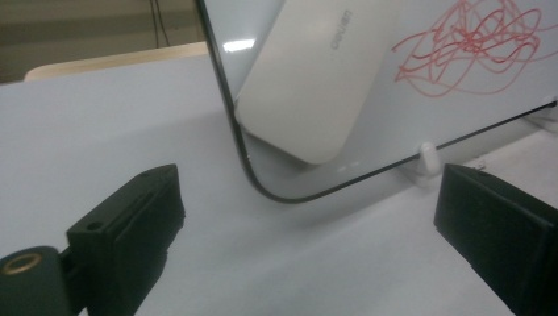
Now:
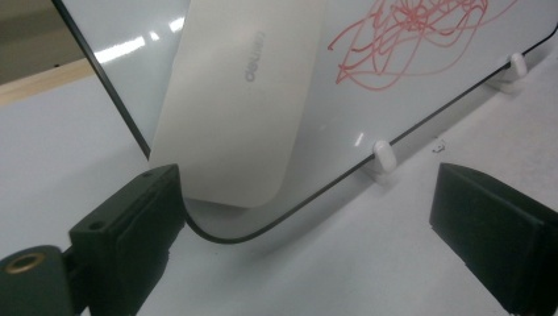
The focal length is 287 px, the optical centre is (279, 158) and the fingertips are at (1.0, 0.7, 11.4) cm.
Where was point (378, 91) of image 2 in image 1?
[430, 98]
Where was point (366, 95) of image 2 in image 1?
[419, 99]
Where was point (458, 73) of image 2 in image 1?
[505, 99]
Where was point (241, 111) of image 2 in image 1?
[319, 73]
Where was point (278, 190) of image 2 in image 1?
[339, 151]
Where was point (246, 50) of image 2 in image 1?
[335, 23]
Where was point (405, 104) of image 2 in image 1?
[454, 116]
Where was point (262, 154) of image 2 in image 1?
[331, 115]
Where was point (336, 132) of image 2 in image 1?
[388, 125]
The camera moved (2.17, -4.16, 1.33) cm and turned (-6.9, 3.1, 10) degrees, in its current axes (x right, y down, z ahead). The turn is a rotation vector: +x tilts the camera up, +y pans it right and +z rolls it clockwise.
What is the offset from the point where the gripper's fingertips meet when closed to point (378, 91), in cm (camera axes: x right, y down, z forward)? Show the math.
In image 1: (430, 98)
Lens distortion: small
Corrected for the turn = (430, 98) rotated by (6.9, -3.1, -10) degrees = (400, 38)
Shift in y = 38 - 91 = -53 px
Pixels from centre = 38 - 158 = -120 px
Depth = (focal length * move down - pixels from centre * move ahead) / shift = (287 * (-4.16) - (-120) * 1.33) / (-53) = (-1193.92 - (-159.6)) / (-53) = -1034.32 / (-53) = 19.5 cm
Right of the camera = (x - centre x) * depth / focal length = (378 - 279) * 19.5 / 287 = 6.7 cm
Down from the camera = (y - centre y) * depth / focal length = (91 - 158) * 19.5 / 287 = -4.6 cm
Offset = (right, down, depth) - fingertips = (6.7, -4.6, 19.5) - (1.0, 0.7, 11.4) = (5.7, -5.3, 8.1) cm
Between the fingers? no
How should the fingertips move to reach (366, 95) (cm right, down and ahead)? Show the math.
In image 1: (419, 99)
Lens distortion: small
Corrected for the turn = (419, 99) rotated by (6.9, -3.1, -10) degrees = (390, 41)
Shift in y = 41 - 95 = -54 px
Pixels from centre = 41 - 158 = -117 px
Depth = (focal length * move down - pixels from centre * move ahead) / shift = (287 * (-4.16) - (-117) * 1.33) / (-54) = (-1193.92 - (-155.61)) / (-54) = -1038.31 / (-54) = 19.2 cm
Right of the camera = (x - centre x) * depth / focal length = (366 - 279) * 19.2 / 287 = 5.8 cm
Down from the camera = (y - centre y) * depth / focal length = (95 - 158) * 19.2 / 287 = -4.2 cm
Offset = (right, down, depth) - fingertips = (5.8, -4.2, 19.2) - (1.0, 0.7, 11.4) = (4.8, -4.9, 7.8) cm
Between the fingers? no
